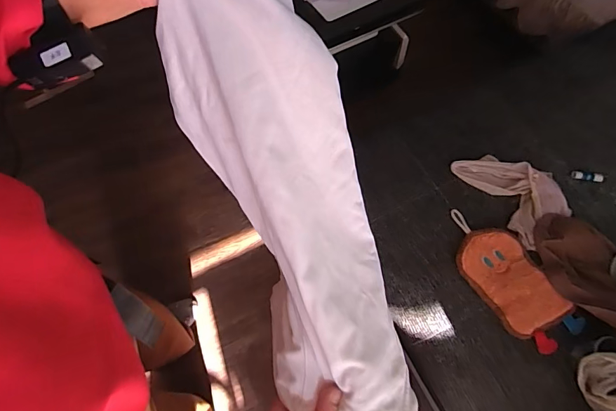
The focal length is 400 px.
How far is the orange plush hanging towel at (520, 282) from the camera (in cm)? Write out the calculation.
Edges: (453, 219), (557, 344)
Actual span ≈ 32.7 cm
Span in pixels = sqrt((557 - 453)^2 + (344 - 219)^2) = 163 px
Depth = focal length * actual span / span in pixels = 400 * 32.7 / 163 = 80.2 cm
